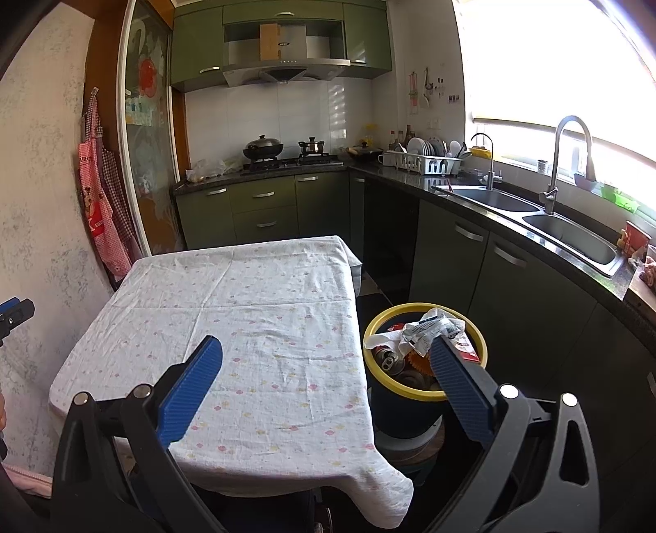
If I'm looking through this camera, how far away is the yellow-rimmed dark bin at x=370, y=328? 0.451 m
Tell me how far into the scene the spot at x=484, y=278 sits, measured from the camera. 0.681 m
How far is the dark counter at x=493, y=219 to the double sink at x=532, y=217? 0.240 m
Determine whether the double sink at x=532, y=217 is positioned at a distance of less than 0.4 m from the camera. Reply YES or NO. NO
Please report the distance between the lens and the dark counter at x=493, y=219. 0.602 m
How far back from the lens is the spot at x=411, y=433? 0.444 m
